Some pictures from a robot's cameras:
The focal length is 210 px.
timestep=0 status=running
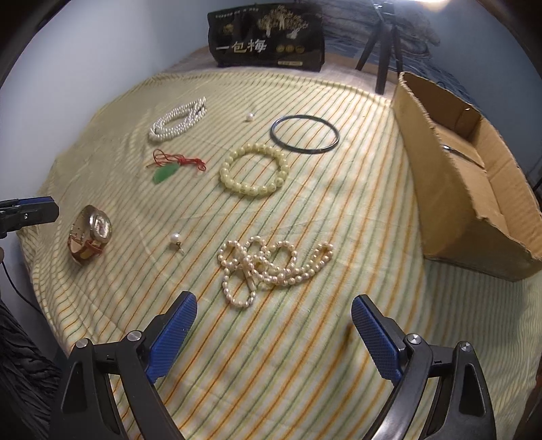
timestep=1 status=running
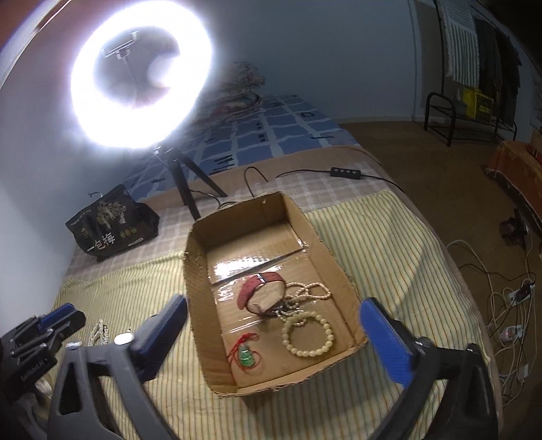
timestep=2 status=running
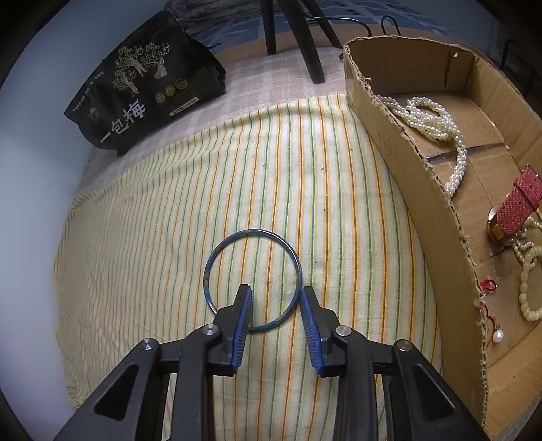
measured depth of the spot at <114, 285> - 18.3 cm
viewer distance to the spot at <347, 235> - 12.4 cm
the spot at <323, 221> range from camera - 13.2 cm
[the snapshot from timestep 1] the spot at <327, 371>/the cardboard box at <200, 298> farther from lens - the cardboard box at <200, 298>
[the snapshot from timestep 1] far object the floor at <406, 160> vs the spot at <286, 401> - the floor at <406, 160>
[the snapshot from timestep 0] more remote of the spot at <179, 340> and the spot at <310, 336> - the spot at <310, 336>
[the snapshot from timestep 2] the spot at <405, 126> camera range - 12.3 cm
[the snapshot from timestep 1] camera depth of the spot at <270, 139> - 69.7 cm
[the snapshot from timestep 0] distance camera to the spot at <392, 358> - 6.0 cm
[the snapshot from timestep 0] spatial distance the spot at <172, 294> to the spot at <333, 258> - 11.2 cm
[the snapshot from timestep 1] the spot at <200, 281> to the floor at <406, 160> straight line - 129.1 cm
